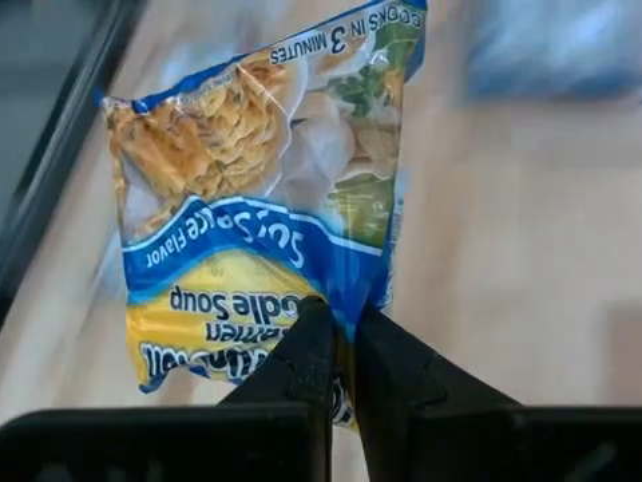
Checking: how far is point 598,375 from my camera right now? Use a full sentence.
Point 598,375 sits 0.266 m from the camera.

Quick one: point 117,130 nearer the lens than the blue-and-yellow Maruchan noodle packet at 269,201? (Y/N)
N

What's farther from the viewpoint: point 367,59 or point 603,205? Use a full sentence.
Of point 367,59 and point 603,205, the one farther from the camera is point 603,205.

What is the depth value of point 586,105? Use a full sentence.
Seen from the camera, point 586,105 lies at a depth of 0.330 m.

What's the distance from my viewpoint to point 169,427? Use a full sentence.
Along the camera's viewing axis, point 169,427 is 0.034 m out.

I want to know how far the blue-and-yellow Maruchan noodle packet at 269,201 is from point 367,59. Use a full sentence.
Taking depth into account, the blue-and-yellow Maruchan noodle packet at 269,201 and point 367,59 are 0.043 m apart.

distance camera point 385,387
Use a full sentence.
From where the picture was taken, point 385,387 is about 0.070 m away.

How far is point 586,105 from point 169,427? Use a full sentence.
The segment joining point 586,105 and point 169,427 has a length of 0.381 m.

